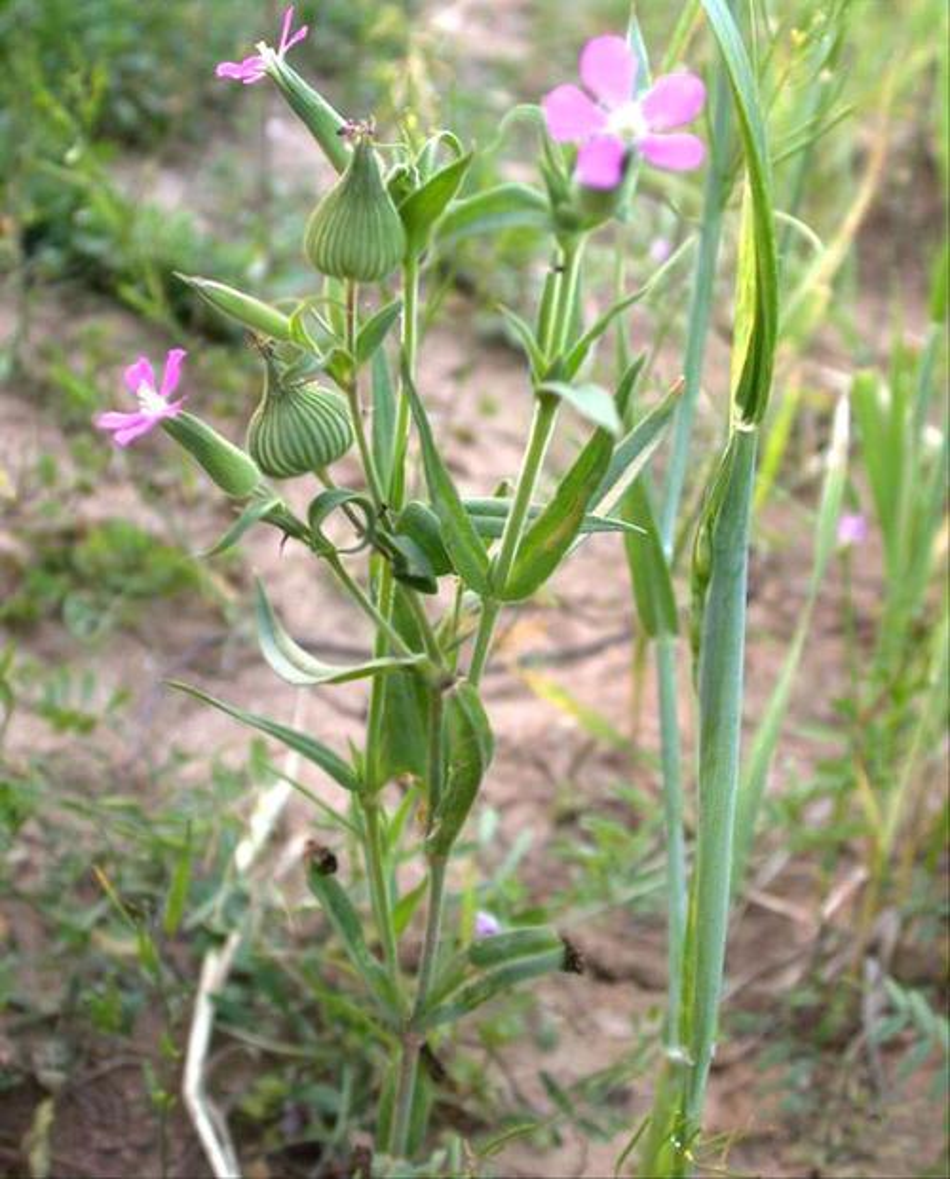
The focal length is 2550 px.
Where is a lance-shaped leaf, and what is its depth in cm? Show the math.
Location: (449, 504)
Opposite edges: (403, 365), (483, 595)
Span in pixels = √((483 - 403)² + (595 - 365)²) = 244 px
Real span ≈ 3.3 cm
Depth = focal length × real span / span in pixels = 2550 × 3.3 / 244 = 34.5 cm
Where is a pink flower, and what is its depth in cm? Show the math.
Location: (624, 114)
Opposite edges: (546, 95), (702, 141)
Span in pixels = √((702 - 546)² + (141 - 95)²) = 163 px
Real span ≈ 2.0 cm
Depth = focal length × real span / span in pixels = 2550 × 2.0 / 163 = 31.3 cm
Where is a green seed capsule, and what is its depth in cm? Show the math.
Location: (356, 224)
Opposite edges: (350, 278), (365, 135)
Span in pixels = √((365 - 350)² + (278 - 135)²) = 144 px
Real span ≈ 1.8 cm
Depth = focal length × real span / span in pixels = 2550 × 1.8 / 144 = 31.9 cm
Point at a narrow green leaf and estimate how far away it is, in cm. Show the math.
Location: (797, 652)
Opposite edges: (732, 887), (846, 401)
Span in pixels = √((846 - 732)² + (887 - 401)²) = 499 px
Real span ≈ 8.7 cm
Depth = focal length × real span / span in pixels = 2550 × 8.7 / 499 = 44.5 cm
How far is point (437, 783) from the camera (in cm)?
37.0
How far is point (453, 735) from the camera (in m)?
0.363
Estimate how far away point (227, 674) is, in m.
0.572
